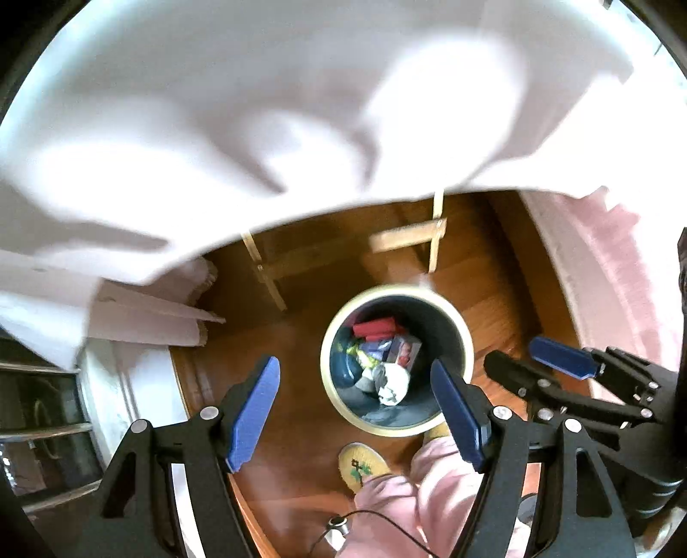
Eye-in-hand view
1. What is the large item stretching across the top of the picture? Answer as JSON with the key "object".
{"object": "white cloth"}
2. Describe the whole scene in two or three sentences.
The camera looks down past black gripper arms with blue pads at a room with a reddish-brown wooden floor. A round bin with a pale rim holds some rubbish, and a person in pink trousers and yellow slippers stands beside it. White fabric fills most of the upper part of the view.
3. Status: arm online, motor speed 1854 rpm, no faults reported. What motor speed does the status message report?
1854 rpm
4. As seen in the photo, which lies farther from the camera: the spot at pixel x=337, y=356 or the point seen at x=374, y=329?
point seen at x=374, y=329
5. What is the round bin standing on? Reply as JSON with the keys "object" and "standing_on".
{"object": "round bin", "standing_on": "wooden floor"}
